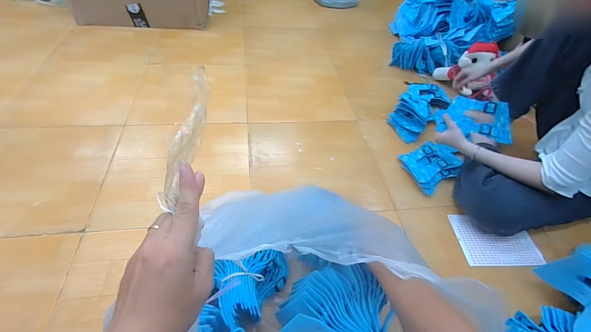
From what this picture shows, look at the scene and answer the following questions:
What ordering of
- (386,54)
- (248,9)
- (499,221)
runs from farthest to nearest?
1. (248,9)
2. (386,54)
3. (499,221)

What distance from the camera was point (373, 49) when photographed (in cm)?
149.6

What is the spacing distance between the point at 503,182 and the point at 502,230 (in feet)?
0.404

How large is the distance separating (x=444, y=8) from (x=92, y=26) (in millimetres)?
1671

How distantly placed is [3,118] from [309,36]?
128.5 cm

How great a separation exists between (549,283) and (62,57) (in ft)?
5.882

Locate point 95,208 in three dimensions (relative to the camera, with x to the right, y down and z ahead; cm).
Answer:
(-51.7, 11.0, 76.7)

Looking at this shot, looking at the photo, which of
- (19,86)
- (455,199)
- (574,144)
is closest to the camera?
(574,144)

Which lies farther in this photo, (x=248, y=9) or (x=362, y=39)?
(x=248, y=9)

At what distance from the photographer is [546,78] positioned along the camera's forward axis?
0.883m

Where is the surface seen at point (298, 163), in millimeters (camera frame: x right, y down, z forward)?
(8, -8, 931)

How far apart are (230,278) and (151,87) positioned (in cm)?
81.2

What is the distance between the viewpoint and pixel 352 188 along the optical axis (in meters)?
0.898

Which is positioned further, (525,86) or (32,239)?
(525,86)

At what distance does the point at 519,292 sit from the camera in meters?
0.701

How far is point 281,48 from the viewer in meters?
1.434

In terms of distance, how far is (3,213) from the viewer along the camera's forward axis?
0.730 meters

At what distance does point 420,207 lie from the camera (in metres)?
0.839

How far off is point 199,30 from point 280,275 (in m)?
1.340

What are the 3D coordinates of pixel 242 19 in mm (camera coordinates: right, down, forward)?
(-291, -809, 1639)

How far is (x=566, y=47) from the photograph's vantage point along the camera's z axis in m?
0.823

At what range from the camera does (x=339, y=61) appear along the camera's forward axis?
1.400m

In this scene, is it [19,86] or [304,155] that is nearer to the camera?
[304,155]
